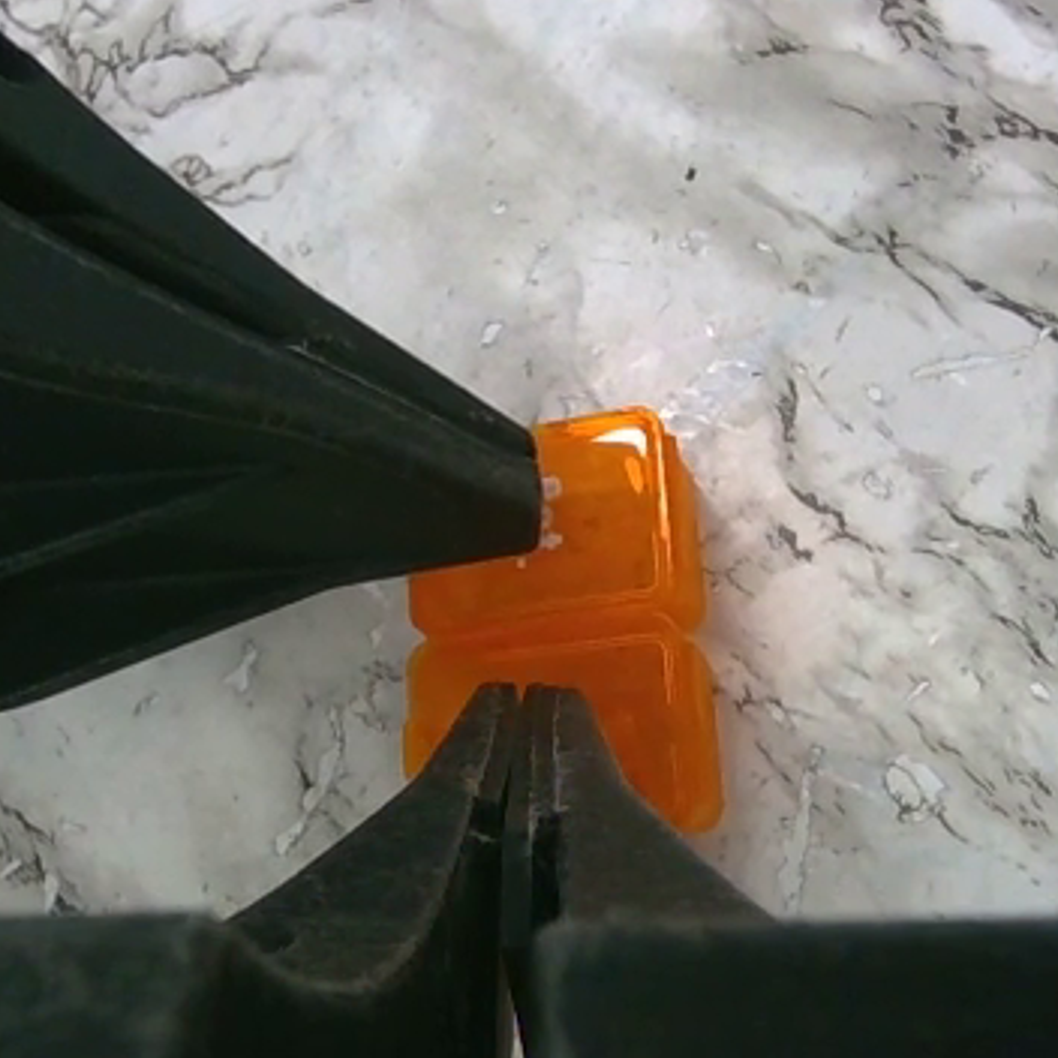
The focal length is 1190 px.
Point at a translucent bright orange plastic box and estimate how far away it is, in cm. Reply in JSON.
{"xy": [590, 614], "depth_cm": 15.5}
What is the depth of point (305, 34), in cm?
22.7
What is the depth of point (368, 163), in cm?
21.5
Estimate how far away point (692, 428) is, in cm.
18.2
